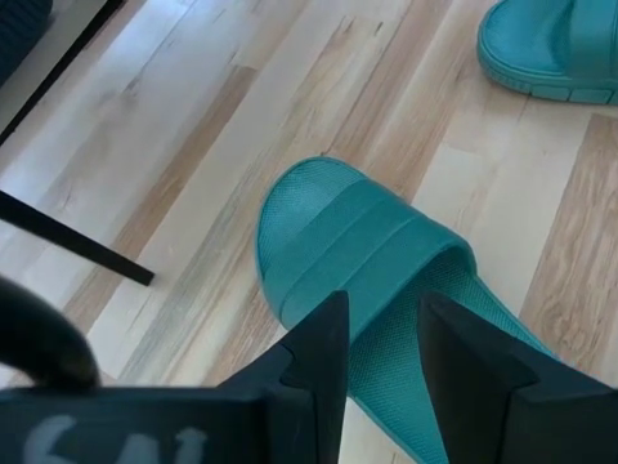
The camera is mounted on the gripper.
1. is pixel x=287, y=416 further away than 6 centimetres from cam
no
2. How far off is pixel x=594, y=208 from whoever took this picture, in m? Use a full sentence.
From the lens, pixel x=594, y=208 is about 0.241 metres away.
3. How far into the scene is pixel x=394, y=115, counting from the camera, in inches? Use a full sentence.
From the lens, pixel x=394, y=115 is about 12.3 inches away.
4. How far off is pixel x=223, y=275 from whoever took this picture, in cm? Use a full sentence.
Pixel x=223, y=275 appears at a camera distance of 30.1 centimetres.
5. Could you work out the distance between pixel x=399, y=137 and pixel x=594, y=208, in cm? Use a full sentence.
The estimated distance from pixel x=594, y=208 to pixel x=399, y=137 is 13.7 centimetres.
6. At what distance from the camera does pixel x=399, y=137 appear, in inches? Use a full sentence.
The camera sees pixel x=399, y=137 at a depth of 12.0 inches.
